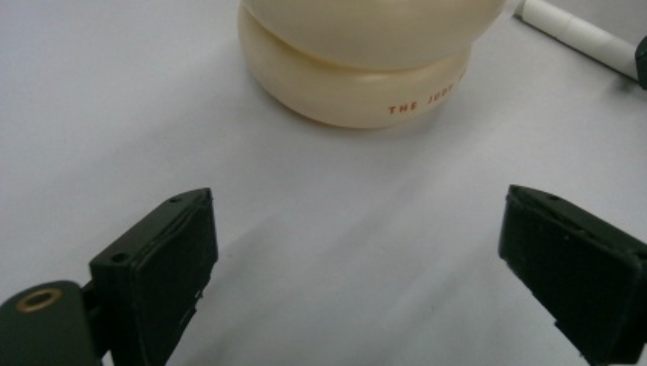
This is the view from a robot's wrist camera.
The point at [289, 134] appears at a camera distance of 14.3 cm.
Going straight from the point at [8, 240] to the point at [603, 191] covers 23.3 cm.
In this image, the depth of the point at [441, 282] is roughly 11.9 cm.
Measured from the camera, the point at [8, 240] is 11.4 cm away.
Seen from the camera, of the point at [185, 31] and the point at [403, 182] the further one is the point at [185, 31].
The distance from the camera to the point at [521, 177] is 14.3 cm.
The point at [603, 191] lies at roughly 14.3 cm from the camera.
